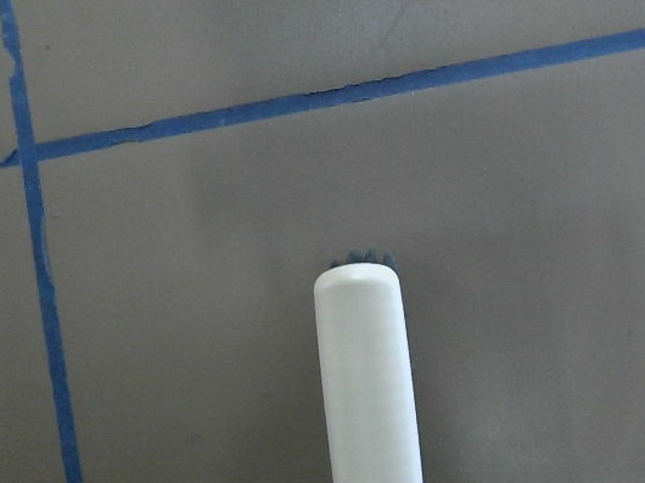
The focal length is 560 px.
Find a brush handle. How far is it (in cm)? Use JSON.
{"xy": [359, 312], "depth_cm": 24.7}
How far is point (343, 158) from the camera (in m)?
0.308
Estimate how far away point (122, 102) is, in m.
0.315
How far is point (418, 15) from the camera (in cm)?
30.6
